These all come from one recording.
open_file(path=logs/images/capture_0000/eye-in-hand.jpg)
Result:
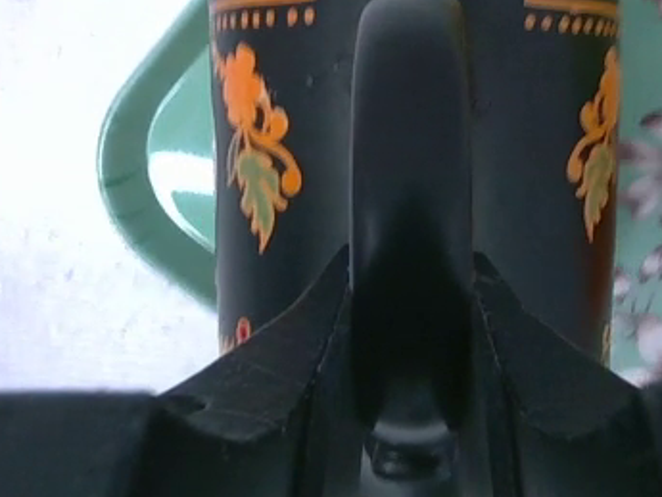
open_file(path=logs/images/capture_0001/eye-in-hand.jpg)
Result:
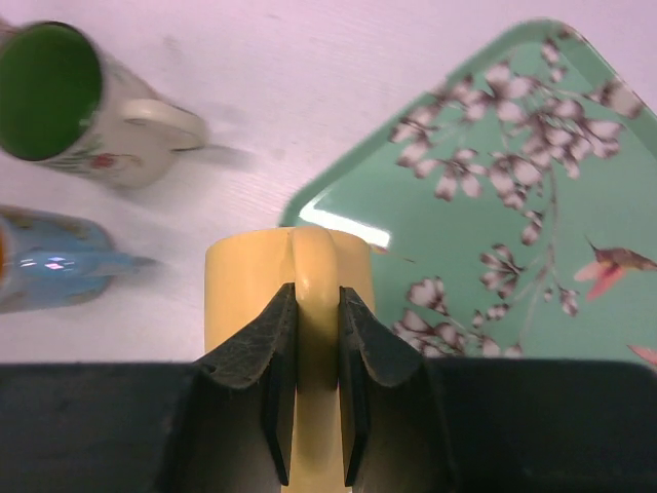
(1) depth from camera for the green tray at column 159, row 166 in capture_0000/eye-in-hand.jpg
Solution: 26.6 cm
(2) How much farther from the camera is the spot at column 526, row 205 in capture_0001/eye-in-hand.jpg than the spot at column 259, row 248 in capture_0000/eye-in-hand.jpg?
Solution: 17.3 cm
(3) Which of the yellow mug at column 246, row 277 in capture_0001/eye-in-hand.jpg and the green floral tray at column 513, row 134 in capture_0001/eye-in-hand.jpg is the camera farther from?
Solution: The green floral tray
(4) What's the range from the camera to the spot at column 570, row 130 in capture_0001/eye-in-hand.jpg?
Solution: 33.8 cm
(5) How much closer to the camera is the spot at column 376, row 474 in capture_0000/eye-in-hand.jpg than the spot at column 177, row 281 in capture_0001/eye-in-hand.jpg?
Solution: 24.4 cm
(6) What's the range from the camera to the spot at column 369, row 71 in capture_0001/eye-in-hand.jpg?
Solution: 36.5 cm
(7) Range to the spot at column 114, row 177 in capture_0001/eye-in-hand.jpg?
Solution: 34.0 cm
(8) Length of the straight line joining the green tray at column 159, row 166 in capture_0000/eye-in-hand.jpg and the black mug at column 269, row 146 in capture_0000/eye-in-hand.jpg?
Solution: 11.7 cm
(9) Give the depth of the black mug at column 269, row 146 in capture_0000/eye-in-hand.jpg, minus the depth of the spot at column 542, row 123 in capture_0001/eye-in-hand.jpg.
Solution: -18.2 cm
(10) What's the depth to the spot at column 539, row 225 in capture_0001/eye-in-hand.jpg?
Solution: 33.6 cm
